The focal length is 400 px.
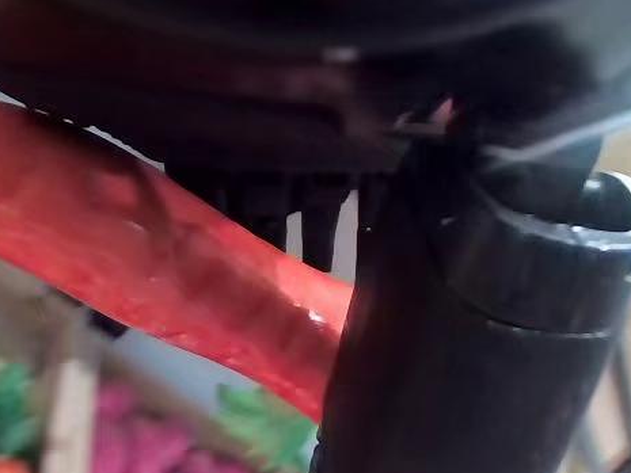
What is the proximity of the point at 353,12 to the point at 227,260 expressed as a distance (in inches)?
1.93

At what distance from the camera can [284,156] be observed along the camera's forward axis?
64 mm

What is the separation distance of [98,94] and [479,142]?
4.8 centimetres

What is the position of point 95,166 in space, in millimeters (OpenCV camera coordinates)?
(-41, -13, 76)

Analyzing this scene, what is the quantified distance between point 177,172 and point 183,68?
4.4 cm

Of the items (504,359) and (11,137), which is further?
(11,137)

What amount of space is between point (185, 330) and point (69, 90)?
44 mm

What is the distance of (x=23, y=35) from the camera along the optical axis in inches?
1.84

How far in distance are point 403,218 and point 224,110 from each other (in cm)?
2.7

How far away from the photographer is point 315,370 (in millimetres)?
79

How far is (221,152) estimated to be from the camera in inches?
2.54

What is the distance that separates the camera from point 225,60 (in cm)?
4.7

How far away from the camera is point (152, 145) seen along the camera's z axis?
0.212 ft

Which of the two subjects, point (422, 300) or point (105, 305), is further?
point (105, 305)

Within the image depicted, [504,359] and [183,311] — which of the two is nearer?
[504,359]

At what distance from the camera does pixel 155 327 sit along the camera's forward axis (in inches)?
3.02

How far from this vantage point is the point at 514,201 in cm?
4.8

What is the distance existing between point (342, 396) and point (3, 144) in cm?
7.3

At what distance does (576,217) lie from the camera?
4.9 cm

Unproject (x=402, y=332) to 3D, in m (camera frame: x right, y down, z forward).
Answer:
(0.011, 0.013, 0.052)

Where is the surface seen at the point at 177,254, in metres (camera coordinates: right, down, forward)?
(-0.026, 0.003, 0.076)
